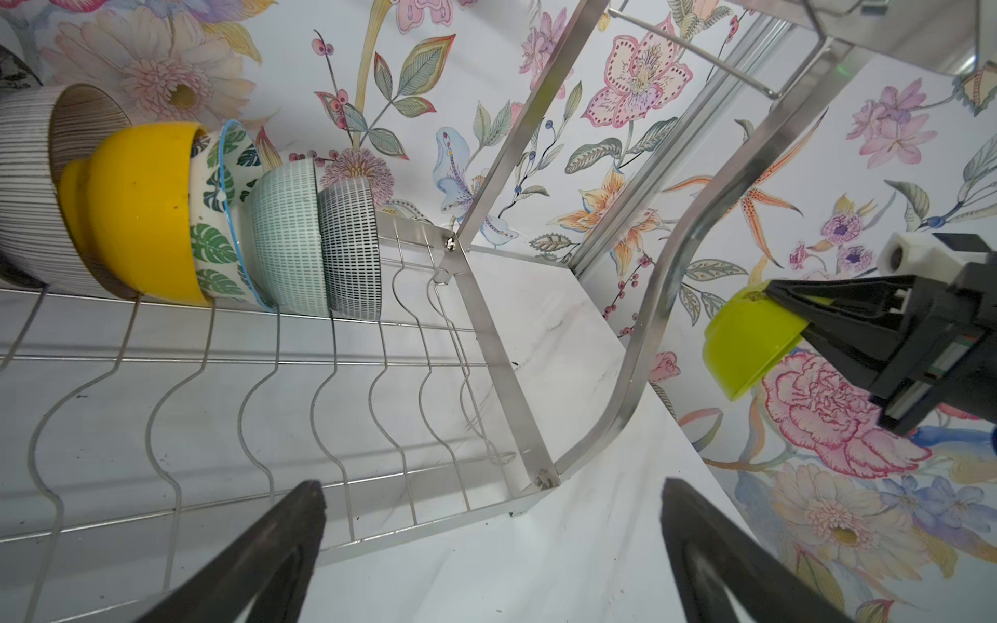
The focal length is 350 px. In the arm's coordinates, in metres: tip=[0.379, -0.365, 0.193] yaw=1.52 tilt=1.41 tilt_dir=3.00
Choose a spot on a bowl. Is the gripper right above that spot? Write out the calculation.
Bowl: pixel (348, 217)
Spot straight below the gripper: below the picture
Offset right in the picture ≈ -0.085 m
Offset up in the picture ≈ 0.179 m
Picture right, in the arm's axes = (cos(yaw), sin(yaw)) = (cos(1.52), sin(1.52)) = (0.051, 0.999)
Picture up, in the arm's axes = (-sin(yaw), cos(yaw)) = (-0.999, 0.051)
Move = offset right × picture right + offset up × picture up = -0.085 × (0.051, 0.999) + 0.179 × (-0.999, 0.051) = (-0.183, -0.076) m
Goal = tip + move = (0.379, -0.365) + (-0.183, -0.076) = (0.196, -0.441) m
Distance to move = √((-0.183)² + (-0.076)²) = 0.198 m
Lined up (within 0.02 m)? 0.198 ≥ 0.02, so no
